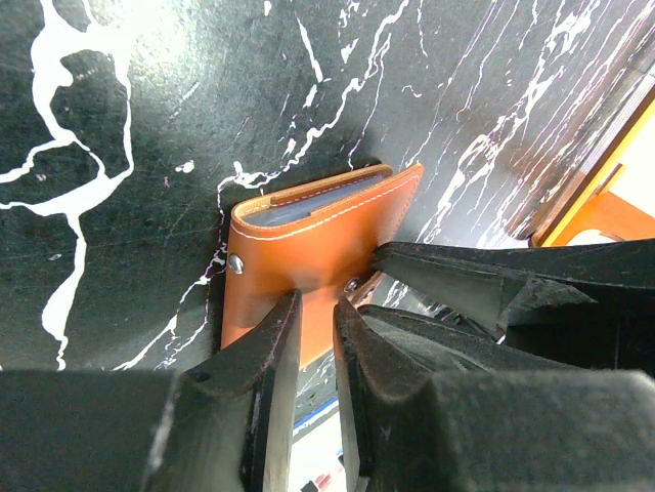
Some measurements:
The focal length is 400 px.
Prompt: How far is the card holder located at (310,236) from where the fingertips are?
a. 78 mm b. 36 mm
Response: b

